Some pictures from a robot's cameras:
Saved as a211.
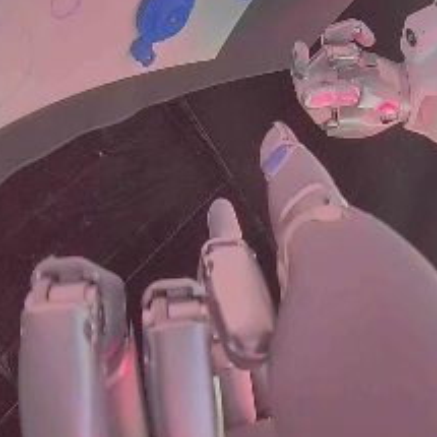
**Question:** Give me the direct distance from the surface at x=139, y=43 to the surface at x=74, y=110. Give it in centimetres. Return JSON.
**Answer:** {"result_cm": 8.5}

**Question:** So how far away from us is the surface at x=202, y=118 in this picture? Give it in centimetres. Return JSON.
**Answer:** {"result_cm": 104.0}

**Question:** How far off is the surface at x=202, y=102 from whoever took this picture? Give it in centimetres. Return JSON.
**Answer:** {"result_cm": 102.4}

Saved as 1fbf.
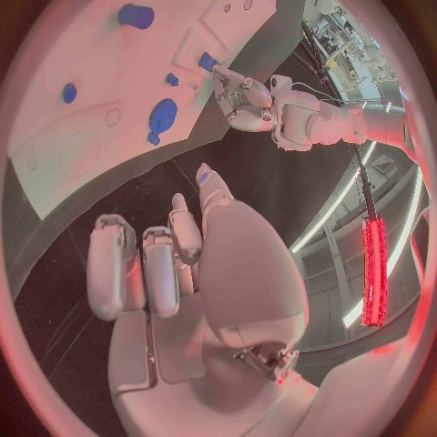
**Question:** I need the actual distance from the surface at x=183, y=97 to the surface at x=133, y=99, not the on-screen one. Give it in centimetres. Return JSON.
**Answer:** {"result_cm": 11.6}

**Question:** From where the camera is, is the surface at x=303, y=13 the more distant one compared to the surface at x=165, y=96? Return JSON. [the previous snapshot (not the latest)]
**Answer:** {"result": true}

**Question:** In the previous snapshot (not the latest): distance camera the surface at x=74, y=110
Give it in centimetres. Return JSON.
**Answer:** {"result_cm": 27.1}

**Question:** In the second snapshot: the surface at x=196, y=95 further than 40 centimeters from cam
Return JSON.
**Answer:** {"result": false}

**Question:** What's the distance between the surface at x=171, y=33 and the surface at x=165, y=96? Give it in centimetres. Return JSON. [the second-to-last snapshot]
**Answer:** {"result_cm": 14.4}

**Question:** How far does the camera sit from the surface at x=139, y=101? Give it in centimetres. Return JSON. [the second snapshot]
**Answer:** {"result_cm": 13.0}

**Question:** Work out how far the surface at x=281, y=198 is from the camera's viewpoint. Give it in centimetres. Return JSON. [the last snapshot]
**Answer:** {"result_cm": 97.8}

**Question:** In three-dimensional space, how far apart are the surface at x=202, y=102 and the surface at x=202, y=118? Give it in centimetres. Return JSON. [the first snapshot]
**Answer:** {"result_cm": 4.9}

